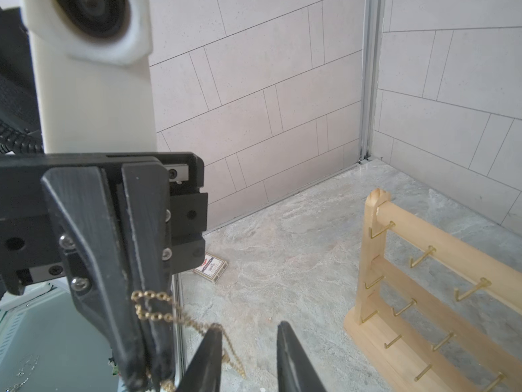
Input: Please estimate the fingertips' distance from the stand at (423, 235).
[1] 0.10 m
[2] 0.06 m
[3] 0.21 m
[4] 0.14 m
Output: [3] 0.21 m
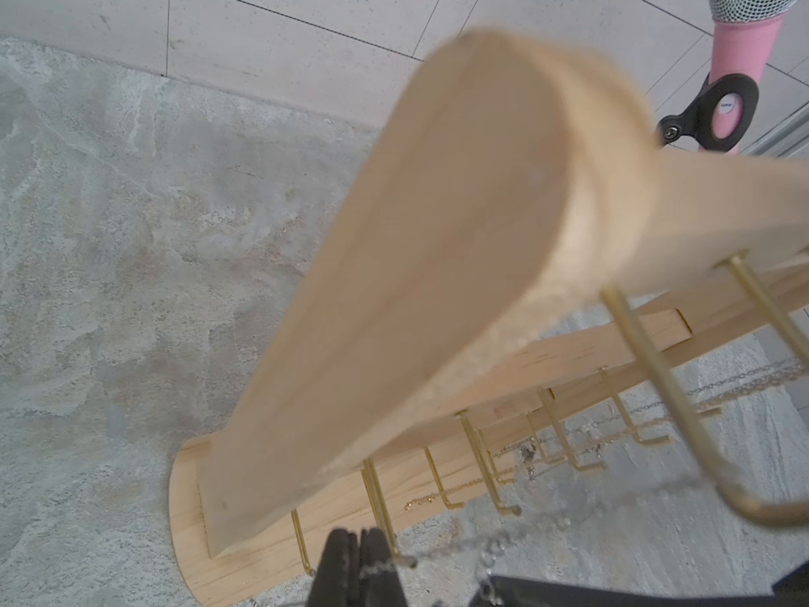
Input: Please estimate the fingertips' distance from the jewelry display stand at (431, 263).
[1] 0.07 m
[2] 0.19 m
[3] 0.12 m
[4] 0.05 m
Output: [1] 0.07 m
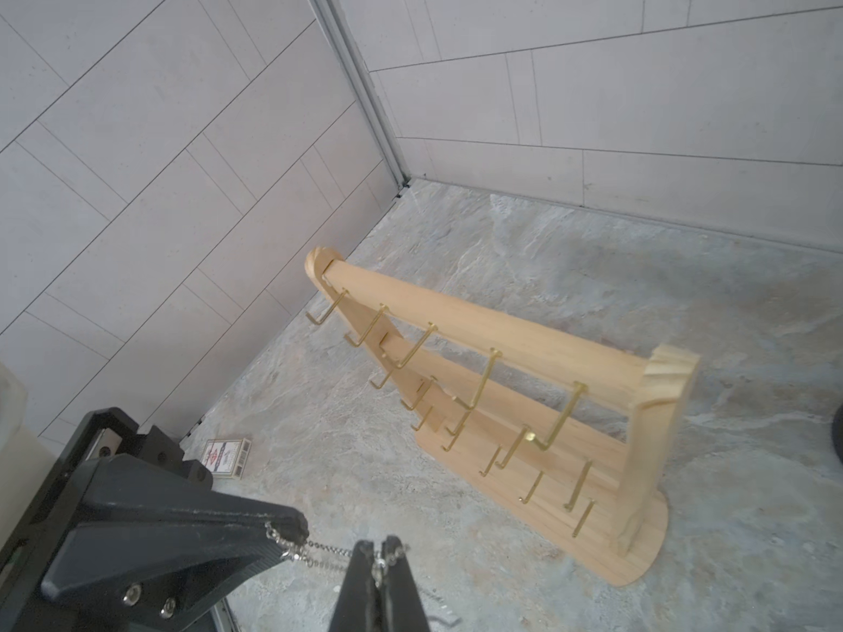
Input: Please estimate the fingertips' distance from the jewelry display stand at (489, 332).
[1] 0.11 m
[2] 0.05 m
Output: [1] 0.11 m
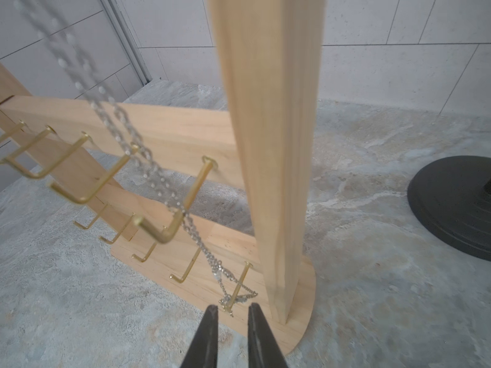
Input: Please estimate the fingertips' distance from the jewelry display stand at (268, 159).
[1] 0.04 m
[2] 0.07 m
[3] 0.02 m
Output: [2] 0.07 m
